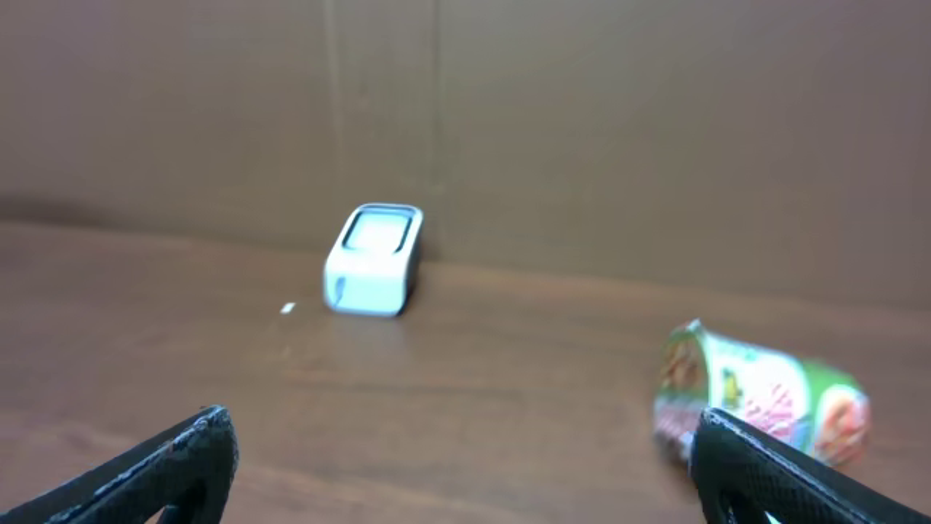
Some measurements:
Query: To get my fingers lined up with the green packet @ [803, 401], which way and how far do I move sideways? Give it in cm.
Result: 21.8 centimeters to the right
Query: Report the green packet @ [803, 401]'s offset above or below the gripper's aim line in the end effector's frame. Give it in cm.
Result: 13.5 centimeters down
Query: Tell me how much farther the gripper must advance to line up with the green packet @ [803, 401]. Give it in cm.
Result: 16.5 centimeters
